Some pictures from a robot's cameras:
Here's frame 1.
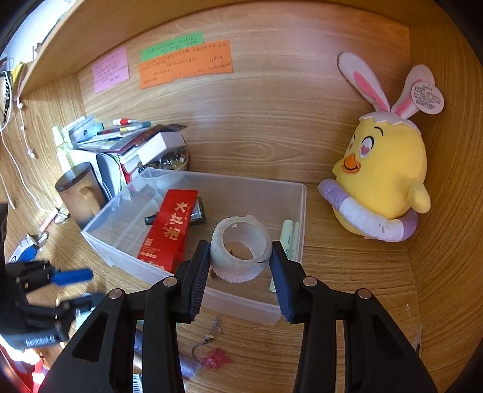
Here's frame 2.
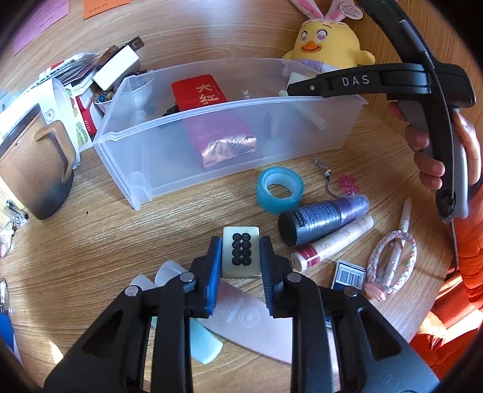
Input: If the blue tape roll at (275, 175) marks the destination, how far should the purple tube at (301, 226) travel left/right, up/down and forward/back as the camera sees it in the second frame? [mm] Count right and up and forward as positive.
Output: -9, 37, 43
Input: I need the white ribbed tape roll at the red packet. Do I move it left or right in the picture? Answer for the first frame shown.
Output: left
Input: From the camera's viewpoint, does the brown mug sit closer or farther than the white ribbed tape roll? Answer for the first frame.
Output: farther
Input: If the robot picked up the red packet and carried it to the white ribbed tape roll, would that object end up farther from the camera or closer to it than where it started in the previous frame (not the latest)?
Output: closer
